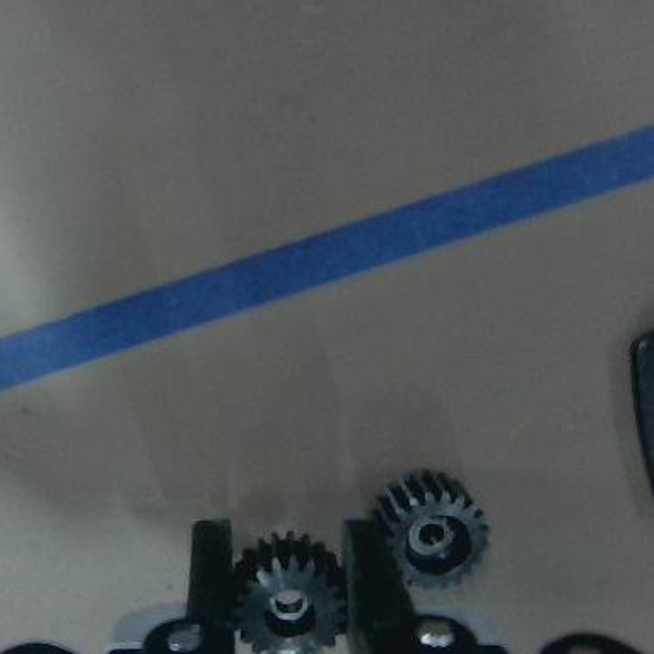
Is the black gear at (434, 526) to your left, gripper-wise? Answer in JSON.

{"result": false}

